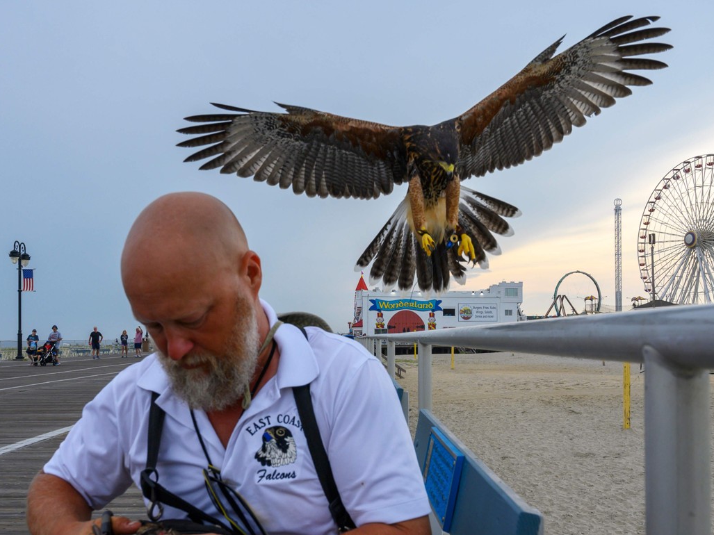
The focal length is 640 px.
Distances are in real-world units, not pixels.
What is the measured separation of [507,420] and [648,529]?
11.8 meters

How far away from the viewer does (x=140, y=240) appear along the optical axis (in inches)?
59.5

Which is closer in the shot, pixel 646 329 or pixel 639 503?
pixel 646 329

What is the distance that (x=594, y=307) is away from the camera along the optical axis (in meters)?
40.3

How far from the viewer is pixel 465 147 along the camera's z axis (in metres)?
7.24

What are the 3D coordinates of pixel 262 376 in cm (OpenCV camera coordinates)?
(-25, 29, 167)

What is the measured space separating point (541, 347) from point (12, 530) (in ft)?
11.5

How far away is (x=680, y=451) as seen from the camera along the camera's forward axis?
0.69m

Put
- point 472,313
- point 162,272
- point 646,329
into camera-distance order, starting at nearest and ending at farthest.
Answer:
point 646,329, point 162,272, point 472,313

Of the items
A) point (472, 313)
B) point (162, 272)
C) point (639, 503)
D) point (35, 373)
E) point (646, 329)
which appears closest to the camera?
point (646, 329)

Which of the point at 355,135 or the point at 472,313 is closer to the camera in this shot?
the point at 355,135

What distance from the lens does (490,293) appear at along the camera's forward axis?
46.2 metres

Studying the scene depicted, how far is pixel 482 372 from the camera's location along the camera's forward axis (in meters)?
23.1

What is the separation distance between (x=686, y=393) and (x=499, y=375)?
72.8 feet

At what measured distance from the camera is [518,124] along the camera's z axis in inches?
285

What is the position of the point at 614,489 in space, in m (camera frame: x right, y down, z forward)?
(2.97, 2.56, 7.36)

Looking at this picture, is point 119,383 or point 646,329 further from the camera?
point 119,383

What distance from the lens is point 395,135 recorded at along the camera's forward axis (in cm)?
675

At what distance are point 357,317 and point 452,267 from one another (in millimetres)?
43088

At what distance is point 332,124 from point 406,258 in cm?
174

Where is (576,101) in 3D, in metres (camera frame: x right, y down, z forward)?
(2.47, -1.87, 7.18)

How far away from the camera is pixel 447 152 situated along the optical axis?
6.13m

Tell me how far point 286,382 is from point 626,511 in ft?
20.3
